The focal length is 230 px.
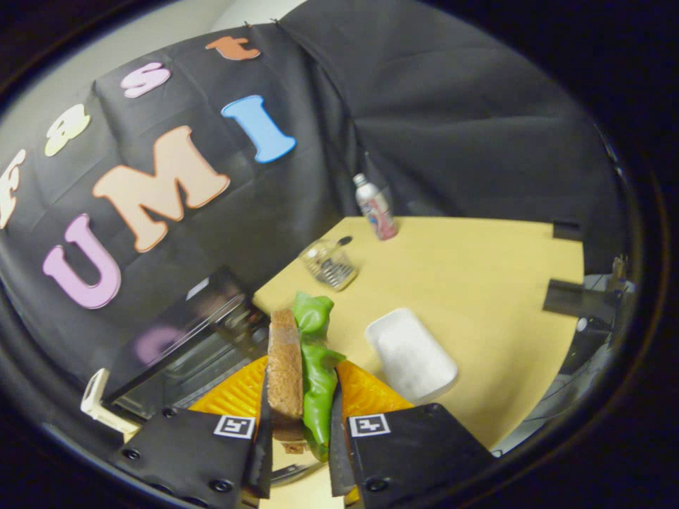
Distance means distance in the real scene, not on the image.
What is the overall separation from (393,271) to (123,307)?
30.72 inches

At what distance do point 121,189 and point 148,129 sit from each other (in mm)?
240

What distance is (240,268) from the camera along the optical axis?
68.5cm

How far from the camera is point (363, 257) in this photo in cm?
56.8

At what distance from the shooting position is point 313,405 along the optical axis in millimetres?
78

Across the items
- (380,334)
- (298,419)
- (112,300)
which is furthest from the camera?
(112,300)

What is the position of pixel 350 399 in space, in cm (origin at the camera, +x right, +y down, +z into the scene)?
(0.8, 7.3, 8.4)

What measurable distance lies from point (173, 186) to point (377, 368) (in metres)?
0.713

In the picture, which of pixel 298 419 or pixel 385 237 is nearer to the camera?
pixel 298 419

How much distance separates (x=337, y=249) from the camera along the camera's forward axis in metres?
0.482

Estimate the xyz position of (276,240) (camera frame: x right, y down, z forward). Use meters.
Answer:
(-0.207, -0.053, 0.742)

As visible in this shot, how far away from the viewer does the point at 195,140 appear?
0.528m

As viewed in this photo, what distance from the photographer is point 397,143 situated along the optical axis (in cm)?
78.9

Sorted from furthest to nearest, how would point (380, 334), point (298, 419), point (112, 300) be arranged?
1. point (112, 300)
2. point (380, 334)
3. point (298, 419)

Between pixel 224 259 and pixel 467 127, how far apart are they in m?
0.935

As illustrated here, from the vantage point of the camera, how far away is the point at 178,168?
519 millimetres

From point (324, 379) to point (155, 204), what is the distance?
69.7cm

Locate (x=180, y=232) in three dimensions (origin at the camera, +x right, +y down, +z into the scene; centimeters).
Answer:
(-45.6, -7.8, 55.8)

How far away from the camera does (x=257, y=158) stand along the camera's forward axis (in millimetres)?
658

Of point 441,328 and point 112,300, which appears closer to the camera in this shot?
point 441,328

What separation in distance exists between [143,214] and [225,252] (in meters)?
0.298

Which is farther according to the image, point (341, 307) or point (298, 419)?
point (341, 307)

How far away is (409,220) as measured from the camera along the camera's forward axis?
2.070ft
